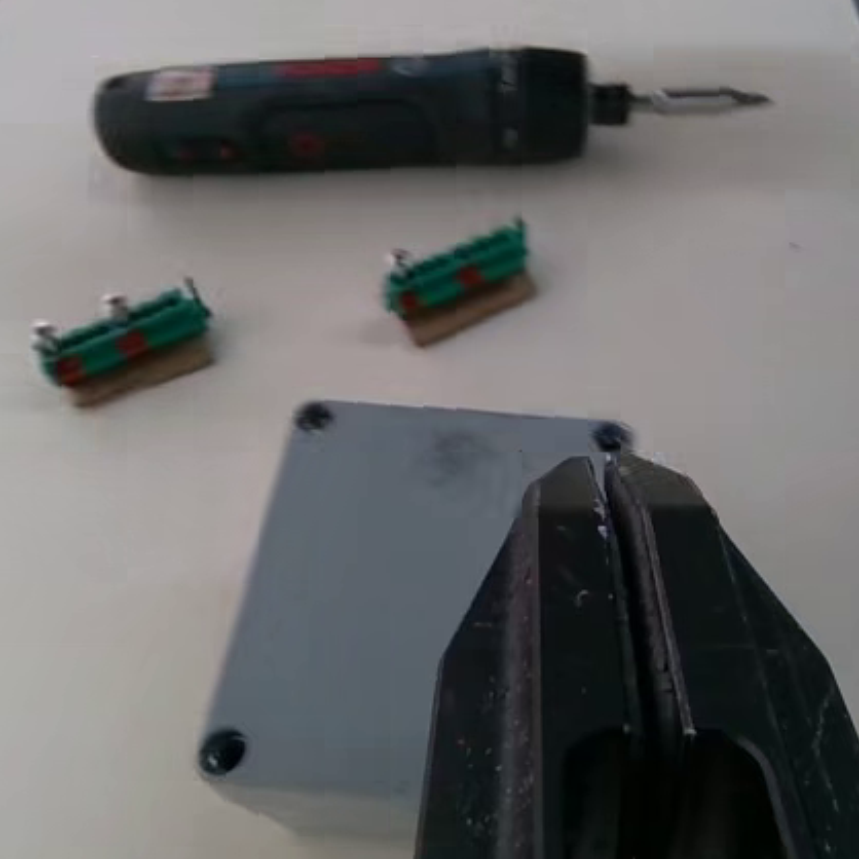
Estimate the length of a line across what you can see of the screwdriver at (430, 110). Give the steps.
Real size ~ 3.5 cm
Edges: (429, 57), (433, 166)
Apparent size = sqrt((433 - 429)**2 + (166 - 57)**2) = 109 px
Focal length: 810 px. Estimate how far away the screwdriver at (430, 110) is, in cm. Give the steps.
Distance = focal length * real size / apparent size = 810 * 3.5 / 109 = 26.0 cm
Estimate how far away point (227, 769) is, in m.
0.136
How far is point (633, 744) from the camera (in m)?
0.060
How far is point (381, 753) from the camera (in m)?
0.134
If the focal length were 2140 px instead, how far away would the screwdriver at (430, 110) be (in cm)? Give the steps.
Distance = focal length * real size / apparent size = 2140 * 3.5 / 109 = 68.7 cm
